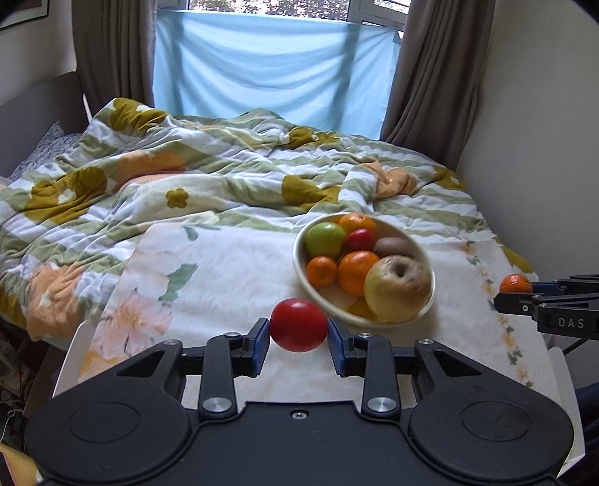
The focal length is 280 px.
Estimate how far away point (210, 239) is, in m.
0.384
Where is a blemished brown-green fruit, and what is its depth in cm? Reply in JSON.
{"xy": [398, 284], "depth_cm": 25.5}
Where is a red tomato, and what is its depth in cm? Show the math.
Pixel: (298, 326)
Endpoints: (298, 298), (298, 351)
Size in the image = 351 − 298 = 53 px
Physical size ≈ 2.8 cm
Distance = focal length × physical size / size in the image = 280 × 2.8 / 53 = 14.8 cm
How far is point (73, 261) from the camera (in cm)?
53.9
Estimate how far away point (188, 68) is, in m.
1.132
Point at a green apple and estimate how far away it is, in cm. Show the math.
Pixel: (323, 240)
Endpoints: (304, 239), (344, 240)
Size in the image = √((344 − 304)² + (240 − 239)²) = 40 px
Physical size ≈ 5.0 cm
Distance = focal length × physical size / size in the image = 280 × 5.0 / 40 = 35.0 cm
